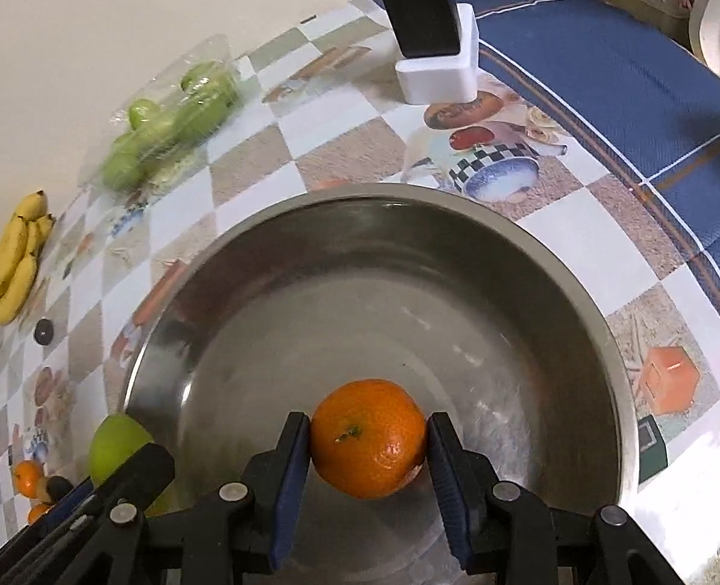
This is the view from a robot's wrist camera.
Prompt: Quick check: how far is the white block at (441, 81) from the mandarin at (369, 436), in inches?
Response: Estimated: 8.2 inches.

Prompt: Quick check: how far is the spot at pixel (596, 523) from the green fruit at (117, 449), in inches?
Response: Estimated: 6.7 inches.

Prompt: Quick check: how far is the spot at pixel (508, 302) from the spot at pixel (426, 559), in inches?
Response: Estimated: 4.3 inches.

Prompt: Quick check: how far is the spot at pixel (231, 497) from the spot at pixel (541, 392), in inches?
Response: Estimated: 4.5 inches.

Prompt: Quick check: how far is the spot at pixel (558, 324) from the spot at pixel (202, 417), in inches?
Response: Estimated: 6.9 inches.

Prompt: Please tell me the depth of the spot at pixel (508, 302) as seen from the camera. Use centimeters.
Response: It's roughly 13.8 centimeters from the lens.

